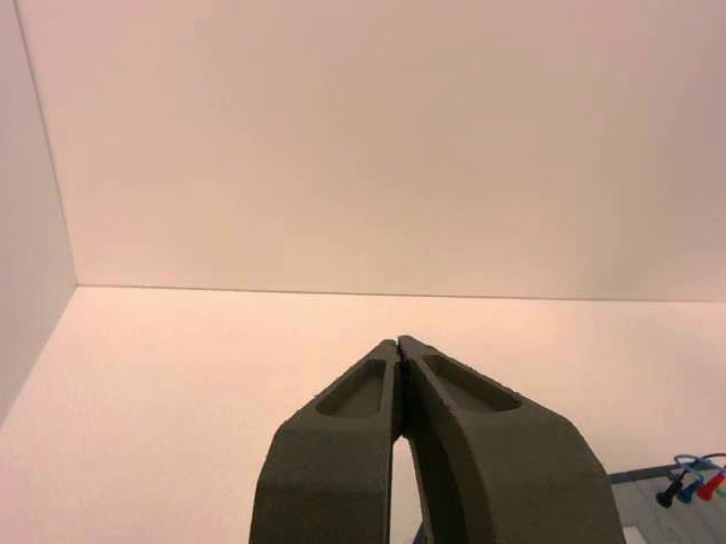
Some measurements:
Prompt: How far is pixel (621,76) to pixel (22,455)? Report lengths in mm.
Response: 802 millimetres.

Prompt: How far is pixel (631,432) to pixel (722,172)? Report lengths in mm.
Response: 406 millimetres.

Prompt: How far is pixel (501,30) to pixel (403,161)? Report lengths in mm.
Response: 190 millimetres.

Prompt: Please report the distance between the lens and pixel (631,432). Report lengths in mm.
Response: 603 millimetres.

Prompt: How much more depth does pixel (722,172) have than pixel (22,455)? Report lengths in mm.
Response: 214 millimetres.

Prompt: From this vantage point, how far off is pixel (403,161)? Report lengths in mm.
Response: 643 millimetres.

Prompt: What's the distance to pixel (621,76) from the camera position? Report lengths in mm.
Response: 608 millimetres.

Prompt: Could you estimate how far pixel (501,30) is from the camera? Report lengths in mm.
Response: 563 millimetres.

